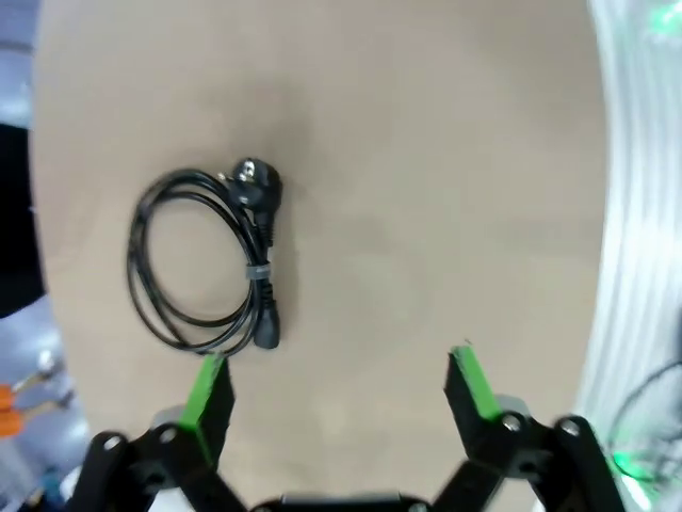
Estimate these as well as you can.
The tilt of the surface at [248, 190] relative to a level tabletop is 9°.
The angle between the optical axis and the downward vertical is 17°.
